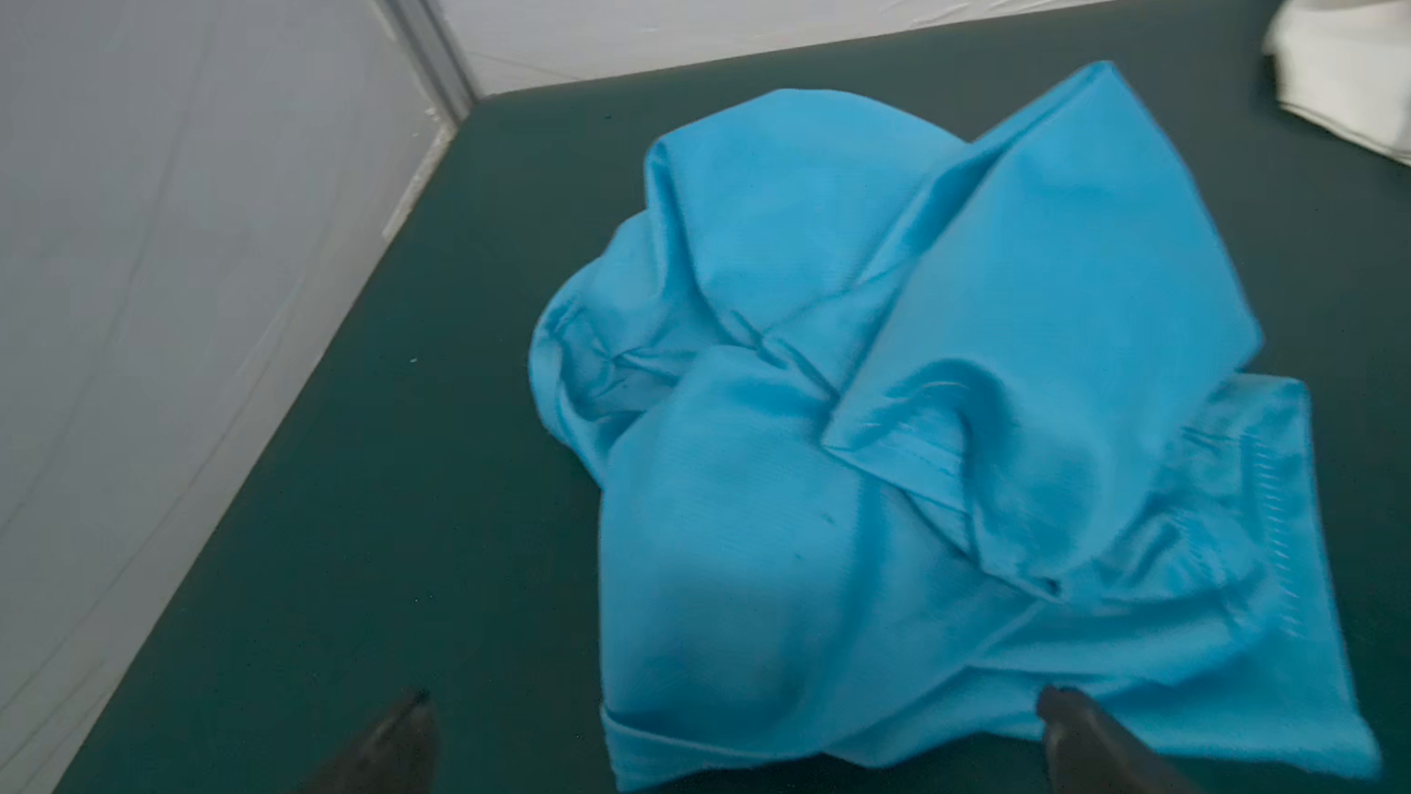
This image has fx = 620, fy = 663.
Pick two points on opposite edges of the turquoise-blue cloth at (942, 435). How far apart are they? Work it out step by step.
Real span ≈ 21.4 cm
Opposite edges: (916, 118), (968, 733)
Span in the image = √((968 − 916)² + (733 − 118)²) = 617 px
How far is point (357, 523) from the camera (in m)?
0.280
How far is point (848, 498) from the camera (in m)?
0.197
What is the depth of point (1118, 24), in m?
0.387
